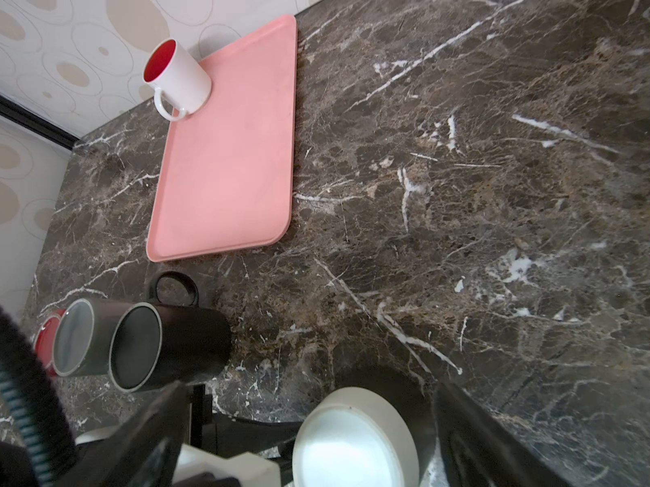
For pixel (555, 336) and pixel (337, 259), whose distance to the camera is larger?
pixel (337, 259)
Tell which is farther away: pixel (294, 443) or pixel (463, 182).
pixel (463, 182)
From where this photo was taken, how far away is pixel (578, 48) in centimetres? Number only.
27.0
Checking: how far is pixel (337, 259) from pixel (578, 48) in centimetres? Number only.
29.7
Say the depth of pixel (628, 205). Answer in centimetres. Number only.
22.4
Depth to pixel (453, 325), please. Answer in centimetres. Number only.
24.7
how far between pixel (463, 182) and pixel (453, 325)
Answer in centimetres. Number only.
13.0
